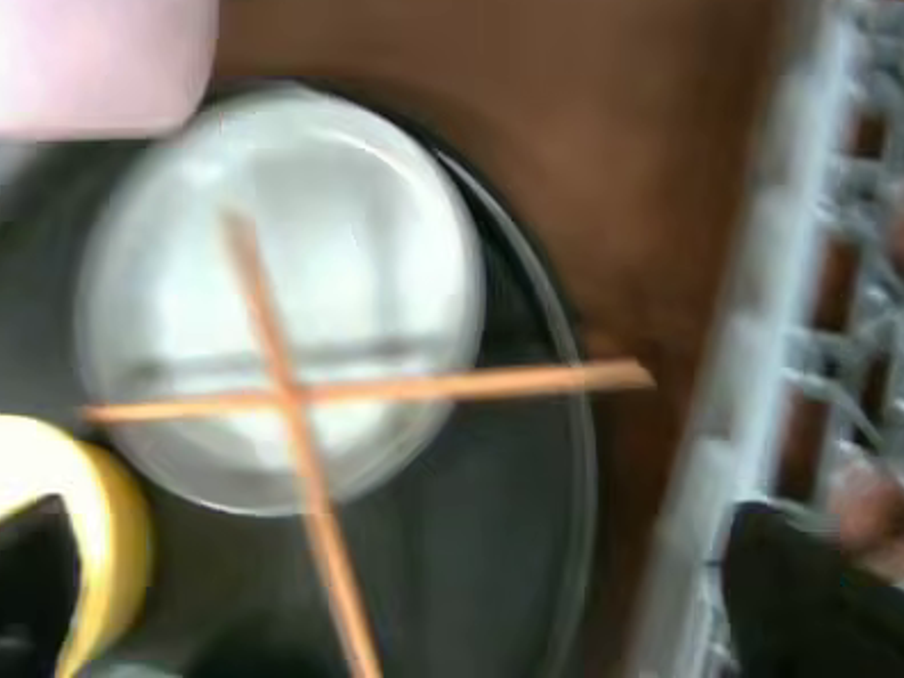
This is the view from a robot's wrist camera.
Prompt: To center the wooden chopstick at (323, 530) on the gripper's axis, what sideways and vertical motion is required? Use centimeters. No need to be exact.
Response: Left: 3 centimeters, then down: 15 centimeters.

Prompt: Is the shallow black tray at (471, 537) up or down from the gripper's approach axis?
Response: Down.

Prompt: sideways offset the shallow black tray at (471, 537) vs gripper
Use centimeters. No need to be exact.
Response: Right: 3 centimeters.

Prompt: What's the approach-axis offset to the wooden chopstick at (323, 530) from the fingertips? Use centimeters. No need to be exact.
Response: Roughly 16 centimeters.

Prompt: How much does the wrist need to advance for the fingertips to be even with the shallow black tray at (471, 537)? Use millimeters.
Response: Roughly 154 millimeters.

